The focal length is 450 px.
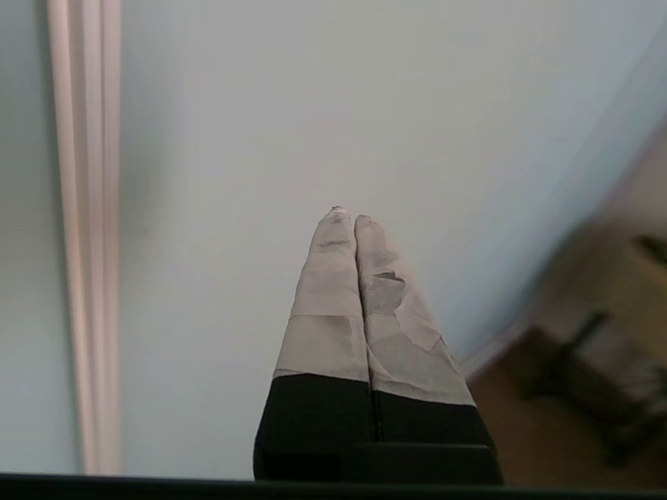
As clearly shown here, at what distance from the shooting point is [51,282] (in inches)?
10.85

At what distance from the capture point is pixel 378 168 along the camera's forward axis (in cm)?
45.8

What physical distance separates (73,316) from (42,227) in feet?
0.26

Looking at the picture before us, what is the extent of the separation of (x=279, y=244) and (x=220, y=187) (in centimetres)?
9.2

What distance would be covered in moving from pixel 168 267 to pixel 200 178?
0.07m

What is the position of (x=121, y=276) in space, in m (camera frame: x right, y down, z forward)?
(-0.150, 0.019, 0.305)

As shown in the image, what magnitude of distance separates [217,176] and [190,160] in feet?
0.10

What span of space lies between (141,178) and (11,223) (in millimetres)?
75

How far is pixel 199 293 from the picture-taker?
0.36 metres

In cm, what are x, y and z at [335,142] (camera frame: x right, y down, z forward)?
(0.1, -9.6, 39.6)

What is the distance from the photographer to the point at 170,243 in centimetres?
32.1

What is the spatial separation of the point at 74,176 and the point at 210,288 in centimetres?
15.6

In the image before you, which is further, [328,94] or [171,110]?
[328,94]

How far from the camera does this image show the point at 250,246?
0.38 meters

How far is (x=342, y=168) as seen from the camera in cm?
42.2

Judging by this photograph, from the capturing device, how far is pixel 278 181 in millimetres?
372

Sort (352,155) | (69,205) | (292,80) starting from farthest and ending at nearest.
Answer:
(352,155)
(292,80)
(69,205)

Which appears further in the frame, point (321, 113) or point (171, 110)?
point (321, 113)

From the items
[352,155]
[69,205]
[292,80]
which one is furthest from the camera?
[352,155]

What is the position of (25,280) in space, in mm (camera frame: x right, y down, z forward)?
(-188, 19, 260)

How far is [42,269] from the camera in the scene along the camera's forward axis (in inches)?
10.42

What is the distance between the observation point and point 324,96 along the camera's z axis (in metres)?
0.35
